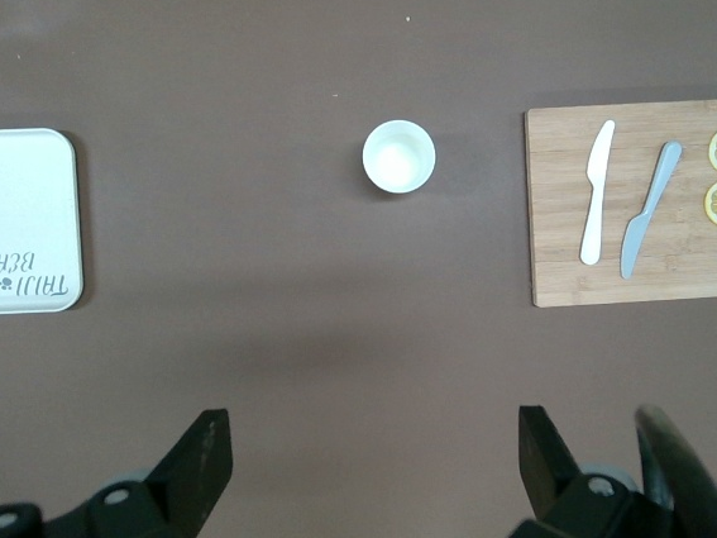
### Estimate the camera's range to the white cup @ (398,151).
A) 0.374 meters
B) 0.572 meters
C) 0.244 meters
B

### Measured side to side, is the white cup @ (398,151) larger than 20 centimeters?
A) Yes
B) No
B

